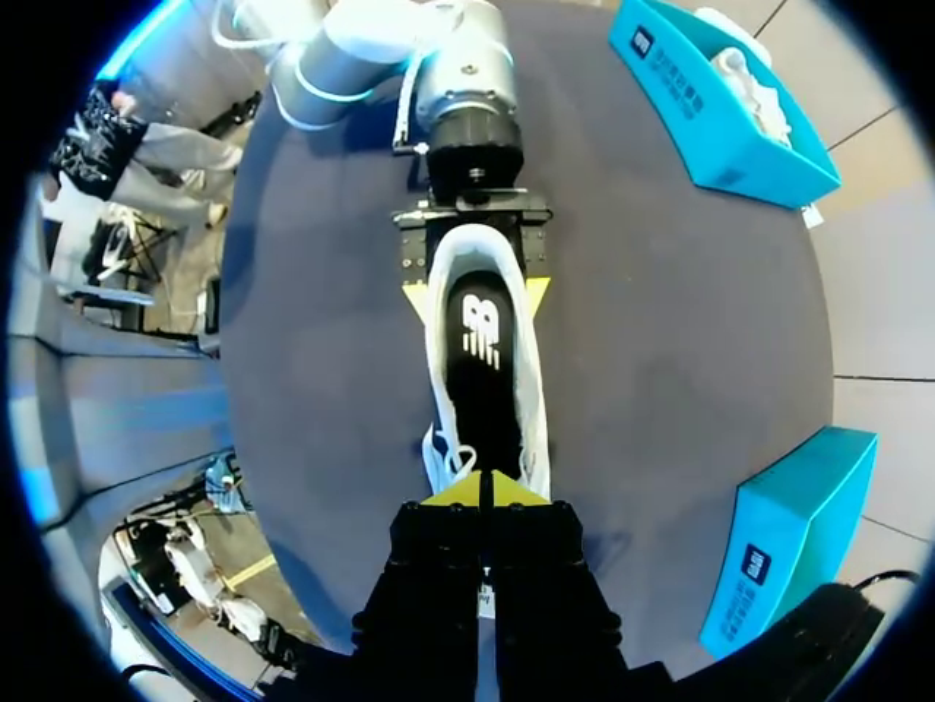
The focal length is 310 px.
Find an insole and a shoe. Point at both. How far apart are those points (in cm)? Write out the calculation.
Insole: pixel (478, 310), depth ≈ 24.8 cm
Shoe: pixel (482, 350), depth ≈ 24.9 cm
Difference in the image plane ≈ 3.2 cm
Depth difference = 24.9 - 24.8 = 0.1 cm
Distance = √(difference in the image plane² + depth difference²) = √(3.2² + 0.1²) = 3.2 cm
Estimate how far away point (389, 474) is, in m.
0.29
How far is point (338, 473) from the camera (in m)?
0.29
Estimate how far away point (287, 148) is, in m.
0.29
